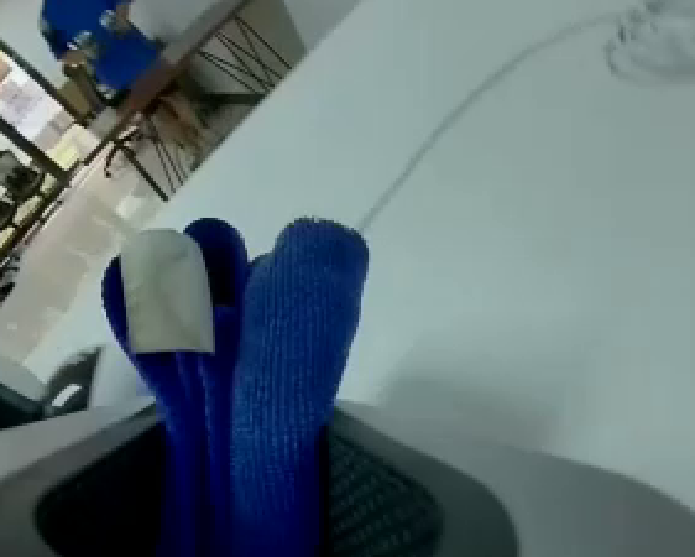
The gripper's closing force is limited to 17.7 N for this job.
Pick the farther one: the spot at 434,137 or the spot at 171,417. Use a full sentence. Between the spot at 434,137 and the spot at 171,417, the one lying at greater depth is the spot at 434,137.
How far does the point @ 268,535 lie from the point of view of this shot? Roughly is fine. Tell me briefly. The point @ 268,535 sits 8cm from the camera.
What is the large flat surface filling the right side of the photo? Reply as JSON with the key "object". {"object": "white tabletop"}
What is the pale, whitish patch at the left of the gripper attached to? The pale patch is on the tip of the left blue gripper finger.
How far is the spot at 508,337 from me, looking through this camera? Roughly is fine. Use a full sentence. The spot at 508,337 has a depth from the camera of 16cm.
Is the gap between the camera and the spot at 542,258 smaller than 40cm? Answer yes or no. yes
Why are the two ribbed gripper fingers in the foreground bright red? They aren't red; the gripper fingers in the foreground are blue.
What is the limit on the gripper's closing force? 17.7 N
